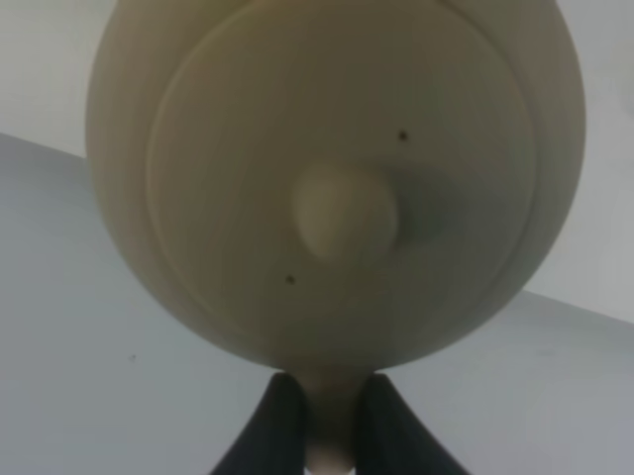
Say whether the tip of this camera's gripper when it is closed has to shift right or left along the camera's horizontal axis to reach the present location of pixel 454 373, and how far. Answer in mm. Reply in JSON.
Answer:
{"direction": "right", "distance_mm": 95}

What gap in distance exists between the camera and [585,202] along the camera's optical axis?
330mm

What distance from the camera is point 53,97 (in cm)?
31.1

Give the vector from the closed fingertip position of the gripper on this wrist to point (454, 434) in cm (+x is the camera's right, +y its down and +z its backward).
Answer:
(9.6, 11.5, -33.1)

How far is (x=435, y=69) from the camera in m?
0.087

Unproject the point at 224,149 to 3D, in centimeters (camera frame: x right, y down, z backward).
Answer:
(-1.5, -1.4, -9.2)

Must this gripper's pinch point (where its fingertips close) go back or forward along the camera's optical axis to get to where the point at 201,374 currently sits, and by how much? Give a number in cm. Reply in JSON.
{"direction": "forward", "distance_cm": 29.6}

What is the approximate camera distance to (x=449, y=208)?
0.095 metres

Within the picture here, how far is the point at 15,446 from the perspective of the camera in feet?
1.320

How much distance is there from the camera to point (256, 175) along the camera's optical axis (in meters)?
0.092

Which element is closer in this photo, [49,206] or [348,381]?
[348,381]

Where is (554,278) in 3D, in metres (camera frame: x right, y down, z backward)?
(0.167, 0.026, -0.435)

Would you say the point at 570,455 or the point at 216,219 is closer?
the point at 216,219

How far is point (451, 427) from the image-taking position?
453 millimetres

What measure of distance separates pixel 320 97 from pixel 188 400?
369 mm

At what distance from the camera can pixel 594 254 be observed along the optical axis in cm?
38.8

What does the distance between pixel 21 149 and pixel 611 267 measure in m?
0.380

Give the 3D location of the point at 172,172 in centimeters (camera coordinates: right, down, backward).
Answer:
(-2.3, -1.1, -9.4)

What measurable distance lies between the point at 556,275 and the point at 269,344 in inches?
14.53

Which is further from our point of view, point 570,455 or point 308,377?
point 570,455

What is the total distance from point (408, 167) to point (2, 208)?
348 millimetres

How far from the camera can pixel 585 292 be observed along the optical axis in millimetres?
444

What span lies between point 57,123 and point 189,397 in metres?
0.201

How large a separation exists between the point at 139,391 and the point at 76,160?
0.160 metres

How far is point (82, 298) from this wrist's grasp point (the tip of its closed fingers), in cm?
31.6
